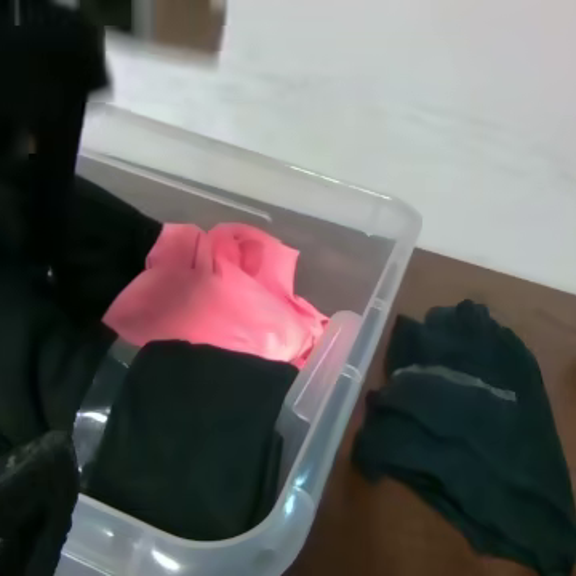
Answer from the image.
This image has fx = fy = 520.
**Say whether the container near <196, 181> is less than 30 inches from the pincer tips. (Y/N)**
Y

**The dark garment near <184, 466> left of the gripper? (Y/N)**
Y

**In order to align with the dark cloth near <458, 432>, should the arm translate left or right?**
Right

